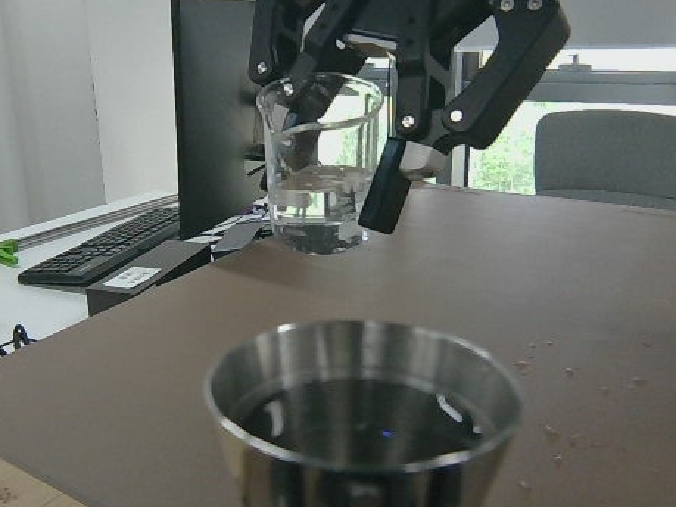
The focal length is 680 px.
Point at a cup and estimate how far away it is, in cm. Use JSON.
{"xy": [323, 127], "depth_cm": 26.2}
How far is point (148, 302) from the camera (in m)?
0.807
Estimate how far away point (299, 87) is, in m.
0.264
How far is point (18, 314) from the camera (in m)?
1.027
